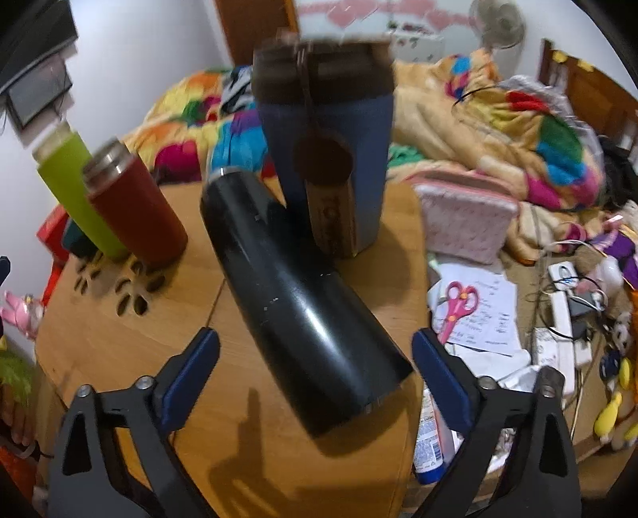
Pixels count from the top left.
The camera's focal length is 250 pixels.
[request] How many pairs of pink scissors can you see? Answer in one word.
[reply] One
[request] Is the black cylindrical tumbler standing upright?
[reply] No, the black tumbler is tilted over at an angle.
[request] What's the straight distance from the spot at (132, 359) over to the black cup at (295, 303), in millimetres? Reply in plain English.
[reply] 174 mm or so.
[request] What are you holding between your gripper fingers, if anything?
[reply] Nothing; the gripper is open
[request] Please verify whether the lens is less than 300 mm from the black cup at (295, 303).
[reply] yes
